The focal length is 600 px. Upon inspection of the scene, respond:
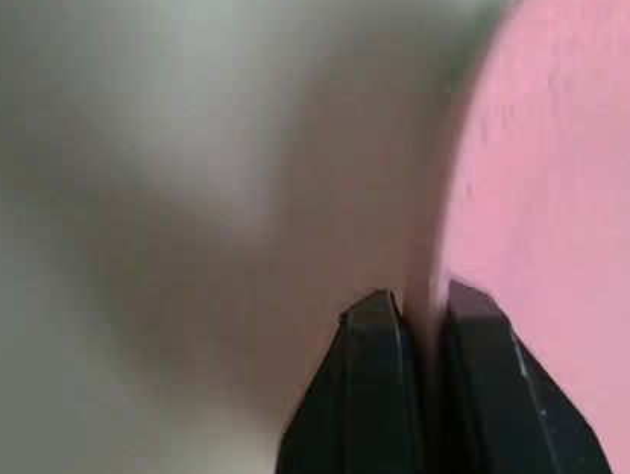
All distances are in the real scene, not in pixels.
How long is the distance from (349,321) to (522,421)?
0.082ft

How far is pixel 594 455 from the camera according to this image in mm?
62

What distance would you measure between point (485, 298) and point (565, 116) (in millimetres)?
74

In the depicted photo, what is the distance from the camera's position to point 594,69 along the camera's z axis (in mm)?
142

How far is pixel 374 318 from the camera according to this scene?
7.8 cm

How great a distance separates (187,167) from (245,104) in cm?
2.6

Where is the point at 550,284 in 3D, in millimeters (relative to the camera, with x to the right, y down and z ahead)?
(51, 10, 126)

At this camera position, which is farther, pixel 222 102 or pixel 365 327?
pixel 222 102

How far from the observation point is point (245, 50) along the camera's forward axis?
156 mm

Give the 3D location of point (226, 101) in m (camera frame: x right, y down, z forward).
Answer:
(-0.021, -0.033, 0.149)

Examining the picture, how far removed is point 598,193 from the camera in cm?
14.0

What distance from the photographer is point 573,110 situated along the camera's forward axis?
13.7 cm

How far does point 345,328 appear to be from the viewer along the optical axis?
7.7 cm

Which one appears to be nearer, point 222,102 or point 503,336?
point 503,336

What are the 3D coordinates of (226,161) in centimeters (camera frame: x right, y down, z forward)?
(-2.1, -1.8, 14.5)

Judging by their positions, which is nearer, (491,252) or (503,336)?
(503,336)

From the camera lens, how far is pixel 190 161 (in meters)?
0.139

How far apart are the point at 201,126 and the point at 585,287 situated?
0.096 metres

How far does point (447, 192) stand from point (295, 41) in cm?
8.8

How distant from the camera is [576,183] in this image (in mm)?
136
